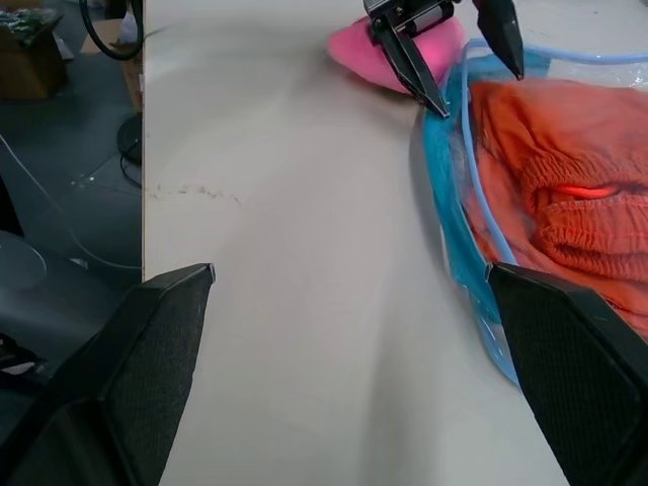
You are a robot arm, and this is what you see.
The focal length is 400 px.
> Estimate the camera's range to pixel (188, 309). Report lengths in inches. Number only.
3.3
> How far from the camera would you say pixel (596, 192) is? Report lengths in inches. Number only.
7.9
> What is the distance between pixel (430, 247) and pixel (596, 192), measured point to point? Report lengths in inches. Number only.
3.4
